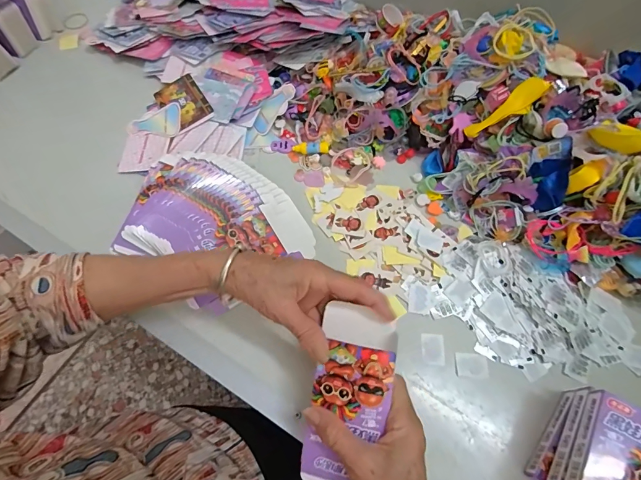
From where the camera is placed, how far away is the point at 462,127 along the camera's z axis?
445 millimetres

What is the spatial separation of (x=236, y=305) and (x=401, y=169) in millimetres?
278

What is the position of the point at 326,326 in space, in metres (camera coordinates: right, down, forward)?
(0.006, 0.079, 0.323)

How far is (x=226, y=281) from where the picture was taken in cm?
30.1

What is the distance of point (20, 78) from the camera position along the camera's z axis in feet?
1.905

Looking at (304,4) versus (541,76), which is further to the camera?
(304,4)

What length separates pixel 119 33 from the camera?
581mm

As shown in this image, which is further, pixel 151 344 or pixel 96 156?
pixel 151 344

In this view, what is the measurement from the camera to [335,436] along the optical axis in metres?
0.275

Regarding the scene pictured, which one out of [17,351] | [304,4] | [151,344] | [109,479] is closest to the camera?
[109,479]

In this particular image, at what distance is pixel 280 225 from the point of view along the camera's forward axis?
411mm

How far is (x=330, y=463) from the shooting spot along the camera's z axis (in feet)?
0.955

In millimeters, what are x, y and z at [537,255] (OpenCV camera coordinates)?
(241, 17, 395)

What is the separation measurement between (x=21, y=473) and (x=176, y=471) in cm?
13.3

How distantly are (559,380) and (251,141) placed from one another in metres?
0.462

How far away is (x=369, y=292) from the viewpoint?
0.982 feet

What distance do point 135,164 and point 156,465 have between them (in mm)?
362

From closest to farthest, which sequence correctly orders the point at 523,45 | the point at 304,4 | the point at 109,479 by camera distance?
the point at 109,479 < the point at 523,45 < the point at 304,4

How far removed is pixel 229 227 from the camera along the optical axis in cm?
39.9

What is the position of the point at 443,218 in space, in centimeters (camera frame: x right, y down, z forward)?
(15.4, -2.7, 44.2)

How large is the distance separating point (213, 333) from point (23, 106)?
518 millimetres

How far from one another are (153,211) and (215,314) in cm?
13.8

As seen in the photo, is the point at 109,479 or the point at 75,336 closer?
the point at 109,479
